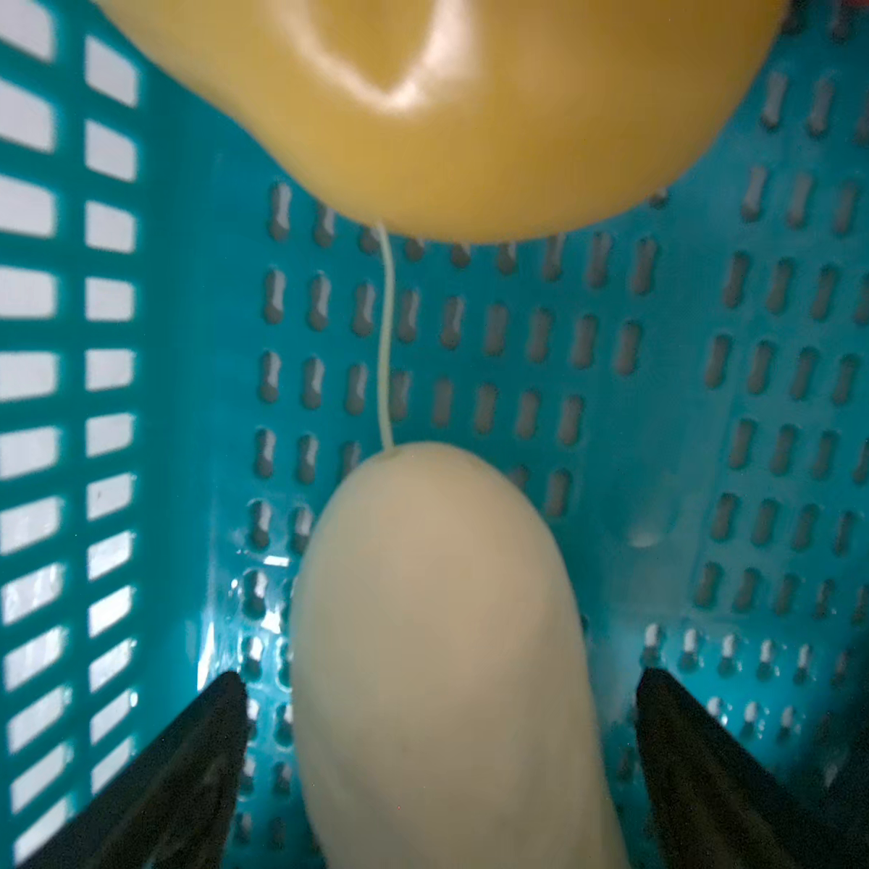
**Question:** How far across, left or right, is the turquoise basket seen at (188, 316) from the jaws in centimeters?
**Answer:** For the turquoise basket seen at (188, 316): 4.8 cm to the left.

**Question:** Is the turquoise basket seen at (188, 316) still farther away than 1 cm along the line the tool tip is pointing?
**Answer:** yes

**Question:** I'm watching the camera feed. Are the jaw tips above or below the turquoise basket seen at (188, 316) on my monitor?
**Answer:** The jaw tips appear below the turquoise basket seen at (188, 316) in the image.

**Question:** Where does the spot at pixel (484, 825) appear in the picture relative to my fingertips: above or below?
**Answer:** In the picture, the spot at pixel (484, 825) is below the fingertips.

